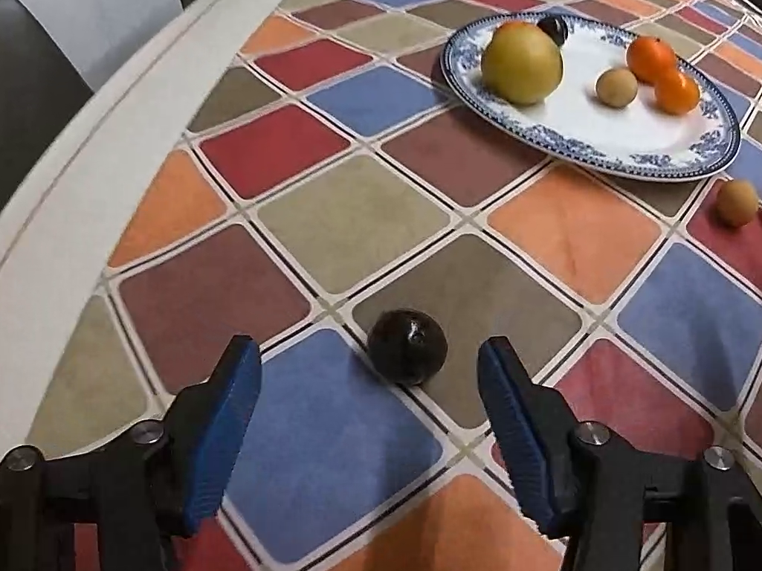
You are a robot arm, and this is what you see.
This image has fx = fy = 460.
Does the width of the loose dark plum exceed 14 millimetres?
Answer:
Yes.
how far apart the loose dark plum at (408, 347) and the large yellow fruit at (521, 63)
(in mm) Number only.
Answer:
179
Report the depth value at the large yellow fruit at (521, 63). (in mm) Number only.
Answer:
239
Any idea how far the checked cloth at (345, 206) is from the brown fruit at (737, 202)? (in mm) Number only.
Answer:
206
